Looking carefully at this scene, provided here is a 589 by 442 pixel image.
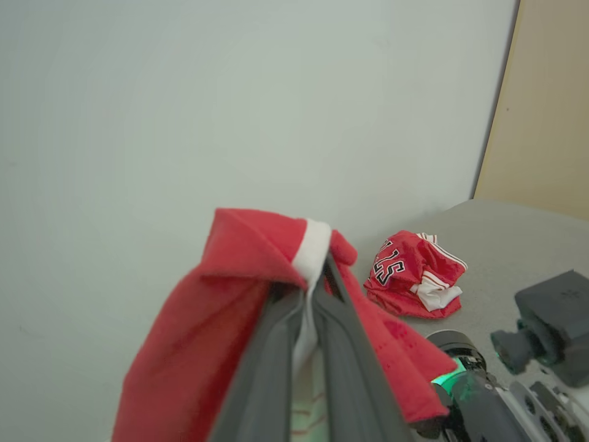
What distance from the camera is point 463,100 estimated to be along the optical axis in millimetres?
1237

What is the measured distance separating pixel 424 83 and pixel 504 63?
78.6 centimetres

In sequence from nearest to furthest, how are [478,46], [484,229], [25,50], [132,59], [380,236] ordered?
[25,50] → [132,59] → [484,229] → [380,236] → [478,46]

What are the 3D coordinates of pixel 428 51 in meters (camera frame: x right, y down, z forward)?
(0.431, -0.543, 0.962)

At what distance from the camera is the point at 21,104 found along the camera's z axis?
0.373m

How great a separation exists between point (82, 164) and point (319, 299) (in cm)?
48.2

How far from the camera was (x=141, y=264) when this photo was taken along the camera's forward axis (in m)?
0.527

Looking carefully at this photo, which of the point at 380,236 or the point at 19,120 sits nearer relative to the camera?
the point at 19,120

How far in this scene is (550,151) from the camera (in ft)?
4.061

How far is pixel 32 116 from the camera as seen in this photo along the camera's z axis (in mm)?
383

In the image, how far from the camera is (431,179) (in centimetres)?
123.4

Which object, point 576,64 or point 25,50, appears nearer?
point 25,50

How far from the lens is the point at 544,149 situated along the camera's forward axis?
1.249m

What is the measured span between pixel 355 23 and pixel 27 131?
2.276 ft

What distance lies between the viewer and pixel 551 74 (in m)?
1.175

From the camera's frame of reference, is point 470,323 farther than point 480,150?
No

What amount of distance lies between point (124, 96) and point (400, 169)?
86.5 centimetres

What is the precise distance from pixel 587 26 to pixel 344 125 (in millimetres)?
1103

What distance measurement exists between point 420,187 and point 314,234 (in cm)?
121.1

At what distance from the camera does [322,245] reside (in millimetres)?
94

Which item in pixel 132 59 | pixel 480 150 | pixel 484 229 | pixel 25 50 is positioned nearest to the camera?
pixel 25 50

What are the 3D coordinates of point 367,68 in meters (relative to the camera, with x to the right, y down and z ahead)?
(0.191, -0.399, 0.792)

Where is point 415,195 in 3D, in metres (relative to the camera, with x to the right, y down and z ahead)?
(0.476, -0.100, 1.174)
